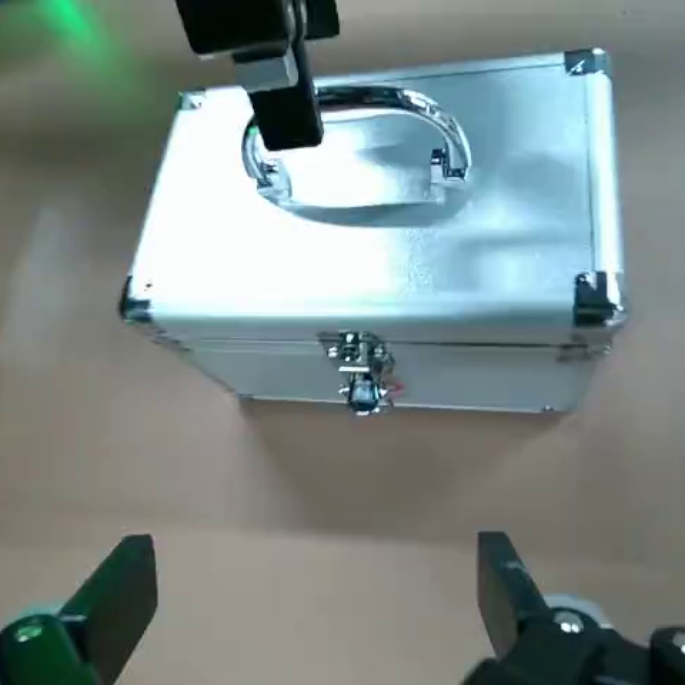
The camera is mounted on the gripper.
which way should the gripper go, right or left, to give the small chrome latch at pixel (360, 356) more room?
Left.
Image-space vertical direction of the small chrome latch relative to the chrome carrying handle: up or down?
Down.
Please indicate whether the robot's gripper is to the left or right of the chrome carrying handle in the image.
Left.
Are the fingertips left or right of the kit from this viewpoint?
Left.
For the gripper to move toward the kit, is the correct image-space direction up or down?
Up.
